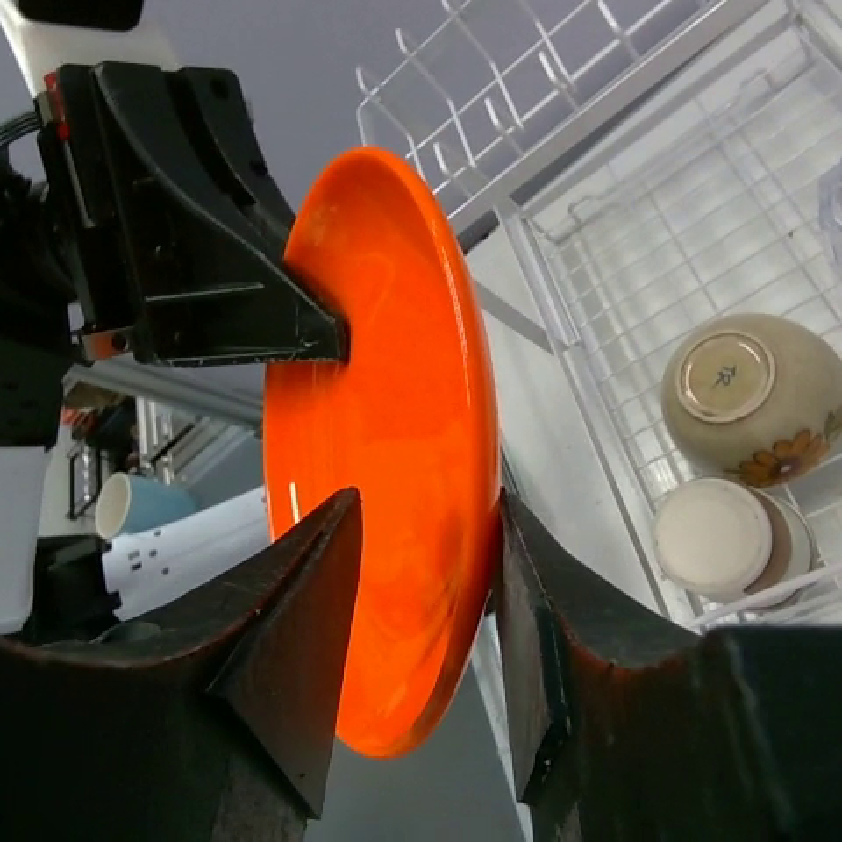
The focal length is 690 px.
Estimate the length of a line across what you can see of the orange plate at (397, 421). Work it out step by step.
Physical size ≈ 13.8 cm
Edges: (380, 151), (380, 756)
Size in the image = 756 - 151 = 605 px
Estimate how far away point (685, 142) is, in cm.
60.3
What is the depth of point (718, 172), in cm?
57.6
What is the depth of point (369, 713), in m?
0.169
